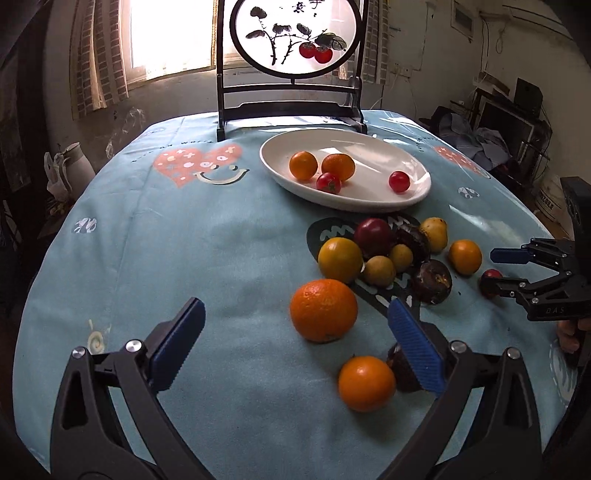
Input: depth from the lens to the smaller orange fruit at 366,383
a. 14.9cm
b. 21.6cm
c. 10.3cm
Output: c
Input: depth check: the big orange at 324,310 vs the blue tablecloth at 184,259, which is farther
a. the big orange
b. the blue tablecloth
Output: b
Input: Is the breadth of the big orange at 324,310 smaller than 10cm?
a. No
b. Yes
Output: b
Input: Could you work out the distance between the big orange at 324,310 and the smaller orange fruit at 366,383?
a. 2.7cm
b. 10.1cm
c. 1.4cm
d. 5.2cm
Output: d
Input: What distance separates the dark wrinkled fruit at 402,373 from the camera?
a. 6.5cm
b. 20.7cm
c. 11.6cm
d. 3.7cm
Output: c
